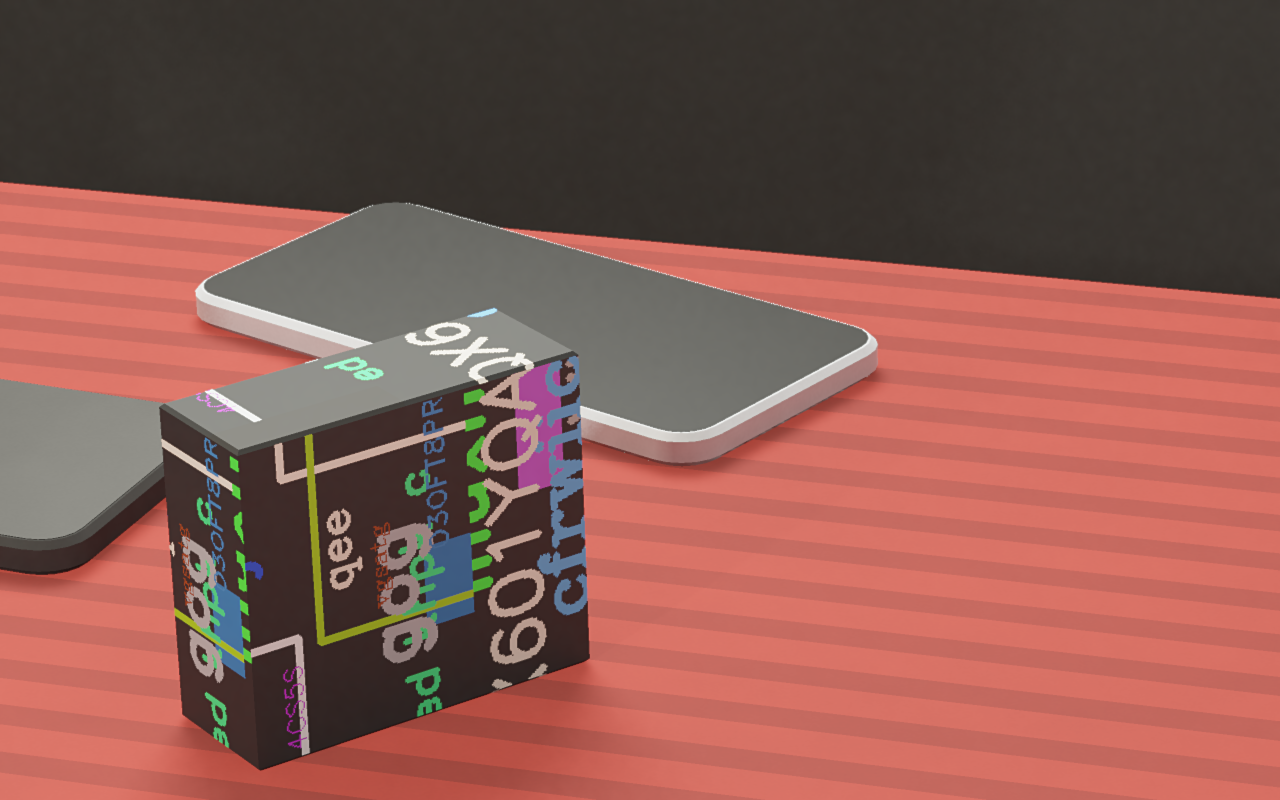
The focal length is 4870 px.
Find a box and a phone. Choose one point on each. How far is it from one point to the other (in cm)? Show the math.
Box: at (376, 535), depth: about 94.6 cm
Phone: at (621, 319), depth: about 113.3 cm
Difference across the image: about 6.5 cm
Depth difference = 113.3 - 94.6 = 18.7 cm
Straight-line distance = sqrt(difference across the image^2 + depth difference^2) = sqrt(6.5^2 + 18.7^2) = 19.8 cm
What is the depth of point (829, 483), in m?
1.065
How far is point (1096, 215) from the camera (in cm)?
153.2
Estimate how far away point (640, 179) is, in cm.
157.7
